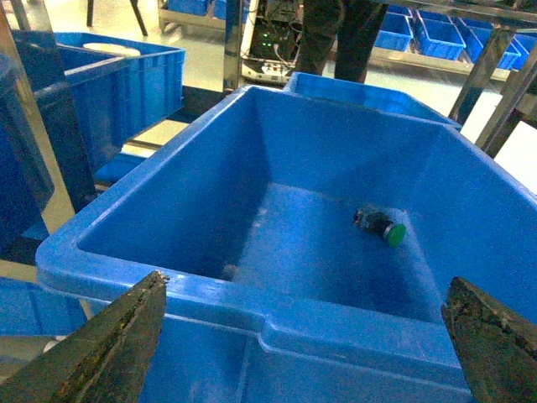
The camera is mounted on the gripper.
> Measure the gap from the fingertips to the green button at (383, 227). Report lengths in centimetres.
about 44.0 cm
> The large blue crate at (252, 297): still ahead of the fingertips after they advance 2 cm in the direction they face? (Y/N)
Y
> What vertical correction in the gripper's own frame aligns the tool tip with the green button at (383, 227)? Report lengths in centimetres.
21.3 cm down
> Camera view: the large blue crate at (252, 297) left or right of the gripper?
left
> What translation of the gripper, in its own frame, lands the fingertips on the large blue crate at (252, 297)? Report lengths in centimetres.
1.9 cm left; 4.3 cm down; 3.7 cm forward
